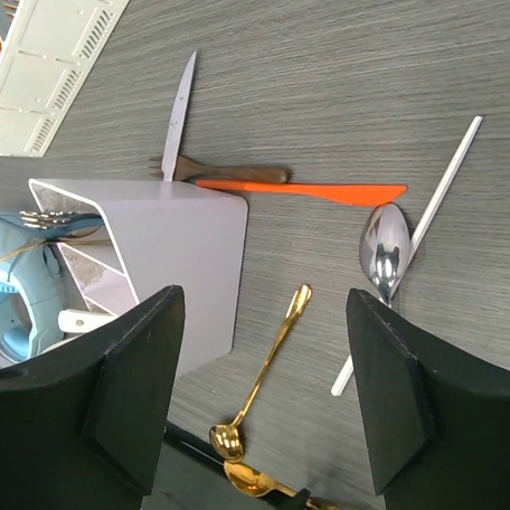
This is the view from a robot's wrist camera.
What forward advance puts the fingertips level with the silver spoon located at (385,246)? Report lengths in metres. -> around 0.094 metres
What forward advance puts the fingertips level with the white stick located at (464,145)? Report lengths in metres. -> around 0.119 metres
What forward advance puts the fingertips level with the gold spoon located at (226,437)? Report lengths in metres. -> around 0.035 metres
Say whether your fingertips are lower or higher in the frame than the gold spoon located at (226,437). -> higher
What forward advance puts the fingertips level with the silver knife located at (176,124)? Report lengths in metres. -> around 0.252 metres
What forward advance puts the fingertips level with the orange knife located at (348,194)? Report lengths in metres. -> around 0.135 metres
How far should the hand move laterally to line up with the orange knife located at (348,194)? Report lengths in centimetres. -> right by 5.5 centimetres
